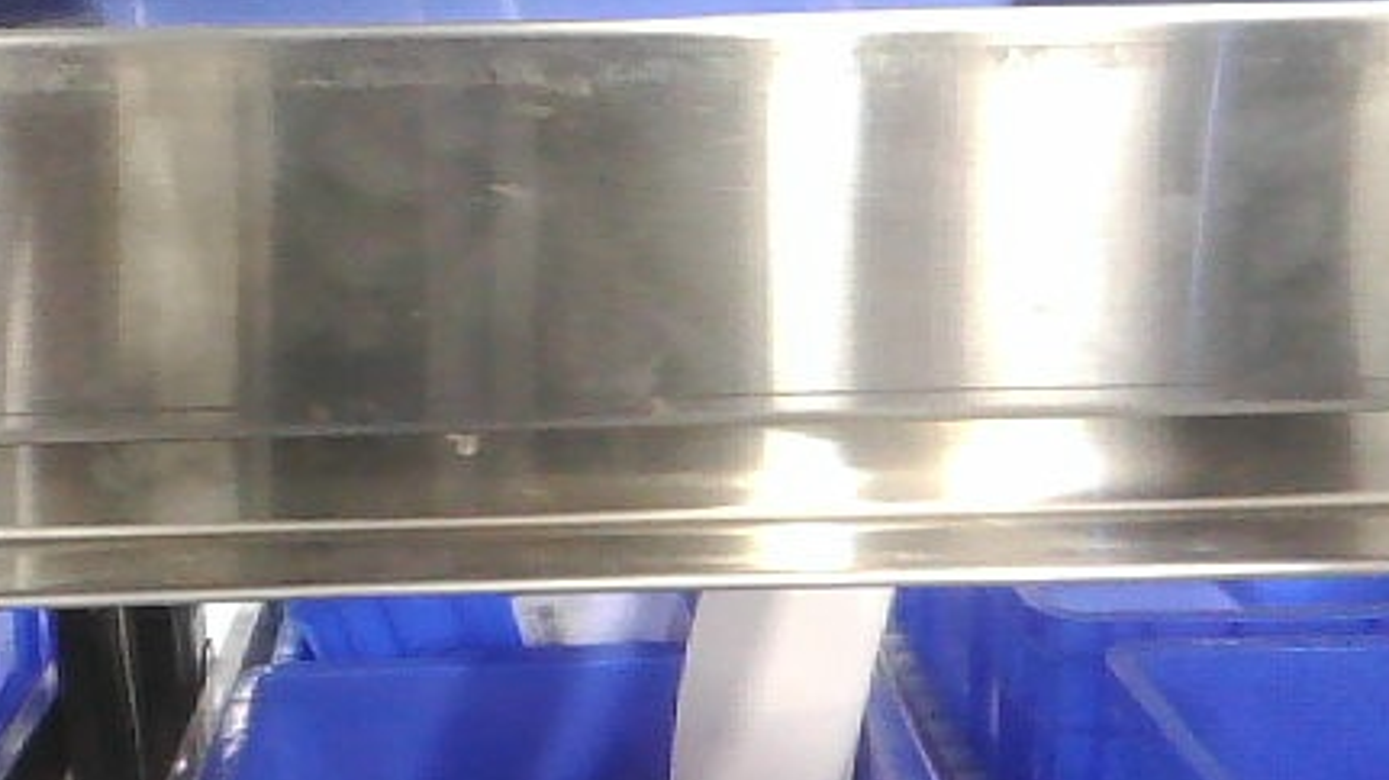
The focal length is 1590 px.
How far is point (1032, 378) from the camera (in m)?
0.27
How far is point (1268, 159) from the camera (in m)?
0.26
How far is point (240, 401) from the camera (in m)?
0.27
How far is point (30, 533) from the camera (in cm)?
30.6
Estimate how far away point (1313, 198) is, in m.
0.27
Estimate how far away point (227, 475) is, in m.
0.30
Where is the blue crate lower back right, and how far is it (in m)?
(1036, 659), 0.993 m
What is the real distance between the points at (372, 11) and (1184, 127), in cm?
28.4
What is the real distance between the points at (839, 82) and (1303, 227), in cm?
8.4
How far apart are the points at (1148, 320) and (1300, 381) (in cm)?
2.9
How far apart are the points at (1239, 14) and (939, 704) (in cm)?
99.1
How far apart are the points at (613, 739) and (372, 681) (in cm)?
14.0
